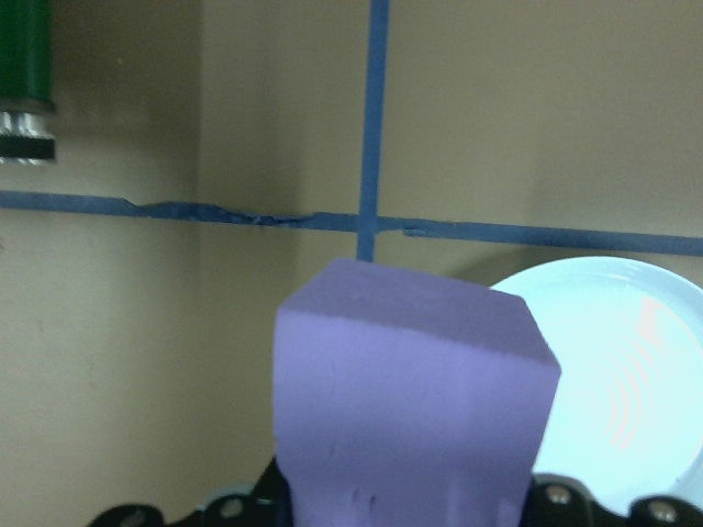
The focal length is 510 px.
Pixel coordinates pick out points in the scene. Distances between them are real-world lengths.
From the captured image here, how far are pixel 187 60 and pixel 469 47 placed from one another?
0.151m

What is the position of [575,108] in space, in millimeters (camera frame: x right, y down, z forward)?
(117, -82, 270)

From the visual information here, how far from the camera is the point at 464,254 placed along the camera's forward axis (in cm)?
28.6

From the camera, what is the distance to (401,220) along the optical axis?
28.4 centimetres

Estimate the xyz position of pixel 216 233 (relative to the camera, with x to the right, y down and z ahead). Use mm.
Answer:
(-79, -17, 289)

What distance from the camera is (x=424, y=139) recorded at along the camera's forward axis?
277 millimetres

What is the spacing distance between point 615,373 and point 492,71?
0.181 m

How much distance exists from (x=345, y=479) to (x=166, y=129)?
0.229 m

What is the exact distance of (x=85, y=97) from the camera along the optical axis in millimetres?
281

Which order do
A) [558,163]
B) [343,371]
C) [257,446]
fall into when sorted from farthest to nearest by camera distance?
[257,446]
[558,163]
[343,371]

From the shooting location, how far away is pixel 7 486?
12.83 inches

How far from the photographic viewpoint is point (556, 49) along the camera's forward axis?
0.266 meters

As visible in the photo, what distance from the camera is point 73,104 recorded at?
282mm

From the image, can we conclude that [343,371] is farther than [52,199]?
No

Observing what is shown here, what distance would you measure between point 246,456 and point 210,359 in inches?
2.52

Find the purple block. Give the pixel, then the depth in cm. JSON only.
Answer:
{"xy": [411, 395], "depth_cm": 10.9}

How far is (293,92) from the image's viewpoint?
27.5 cm

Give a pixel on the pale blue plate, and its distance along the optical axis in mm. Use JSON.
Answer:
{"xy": [627, 362], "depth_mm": 285}
